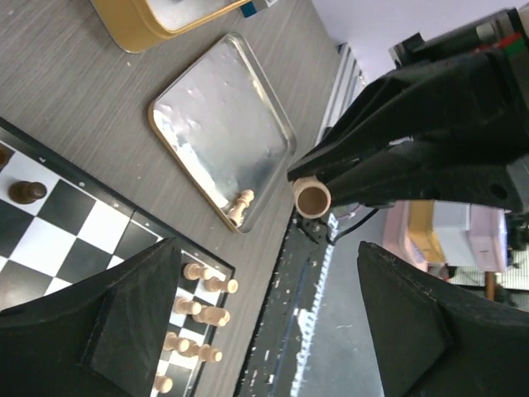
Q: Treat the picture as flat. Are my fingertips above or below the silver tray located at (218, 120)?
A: below
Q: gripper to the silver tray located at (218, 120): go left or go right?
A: left
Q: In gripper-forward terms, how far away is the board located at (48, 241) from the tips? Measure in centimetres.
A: 5.6 centimetres
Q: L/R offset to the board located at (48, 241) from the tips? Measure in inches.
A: left 6.1 inches
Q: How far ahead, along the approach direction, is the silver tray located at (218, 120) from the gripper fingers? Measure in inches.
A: 9.9 inches
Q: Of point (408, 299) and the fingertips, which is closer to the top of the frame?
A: the fingertips
